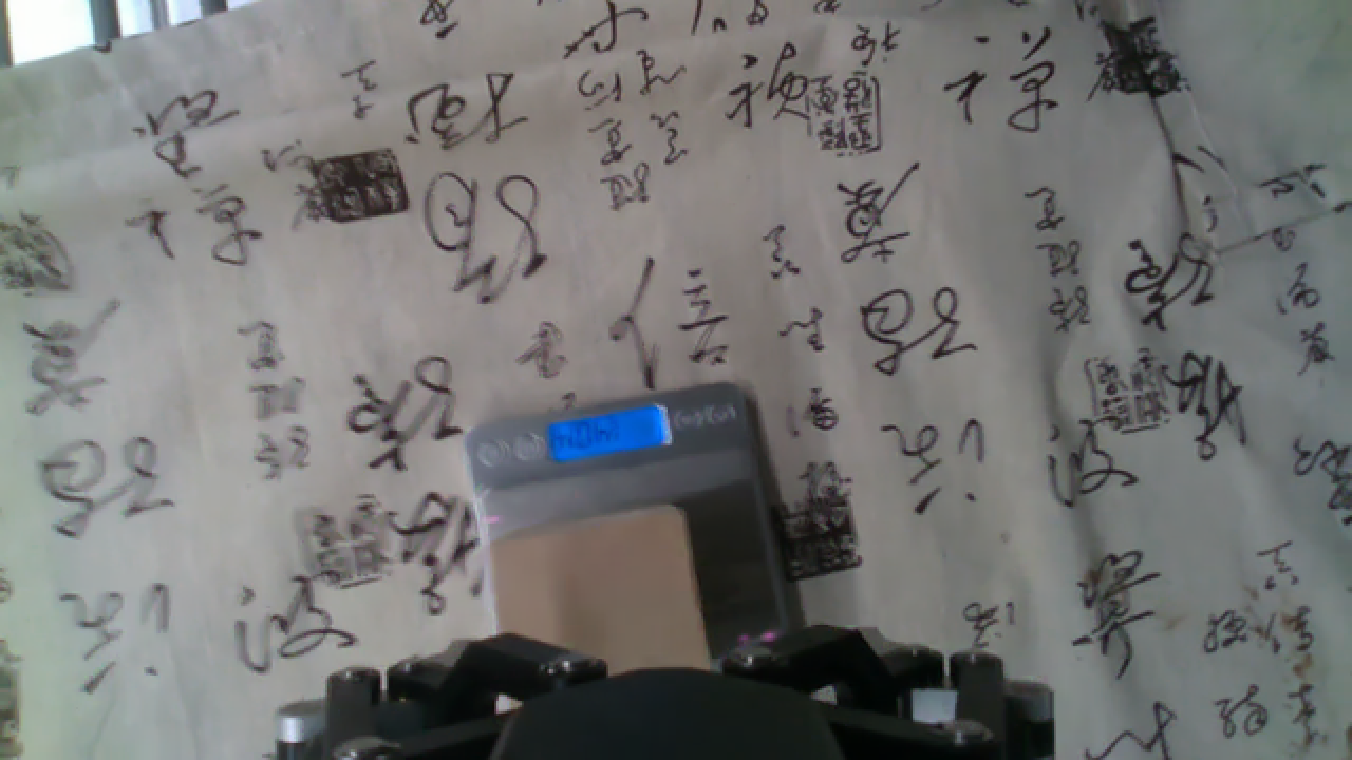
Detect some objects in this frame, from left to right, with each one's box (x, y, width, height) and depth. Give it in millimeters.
- digital kitchen scale: [465, 384, 329, 273]; 337 mm
- tan cardboard box: [490, 507, 220, 166]; 270 mm

